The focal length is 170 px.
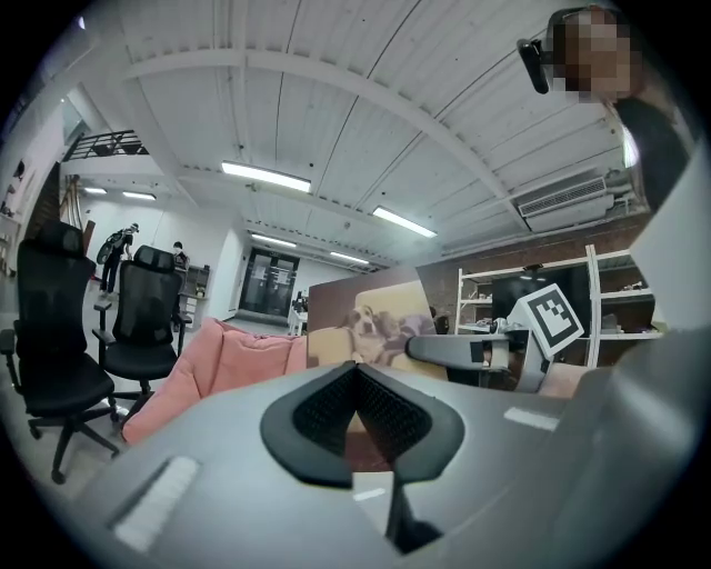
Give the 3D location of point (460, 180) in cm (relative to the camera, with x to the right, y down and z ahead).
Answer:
(146.1, -142.6, 187.8)

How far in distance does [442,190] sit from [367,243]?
2706 millimetres

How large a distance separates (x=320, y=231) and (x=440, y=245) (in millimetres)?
3124

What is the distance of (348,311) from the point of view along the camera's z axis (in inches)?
8.28

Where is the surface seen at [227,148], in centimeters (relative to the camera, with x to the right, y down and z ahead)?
(-181.7, -193.8, 165.6)

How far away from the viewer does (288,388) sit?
0.243 feet

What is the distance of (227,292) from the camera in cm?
379.2

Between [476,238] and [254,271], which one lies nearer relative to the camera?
[476,238]

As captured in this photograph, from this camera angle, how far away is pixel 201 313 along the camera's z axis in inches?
108.31

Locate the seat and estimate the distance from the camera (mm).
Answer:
(222, 361), 682 mm

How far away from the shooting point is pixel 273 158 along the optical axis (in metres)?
1.936

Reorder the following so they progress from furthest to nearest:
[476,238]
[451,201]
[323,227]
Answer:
1. [323,227]
2. [476,238]
3. [451,201]

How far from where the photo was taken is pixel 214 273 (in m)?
2.967

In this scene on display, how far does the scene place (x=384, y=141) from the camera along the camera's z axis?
5.183 feet

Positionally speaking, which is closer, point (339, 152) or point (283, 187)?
point (339, 152)

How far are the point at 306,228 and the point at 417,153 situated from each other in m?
3.249

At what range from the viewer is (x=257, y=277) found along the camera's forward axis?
4.993 meters

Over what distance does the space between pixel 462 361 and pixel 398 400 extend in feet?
0.373
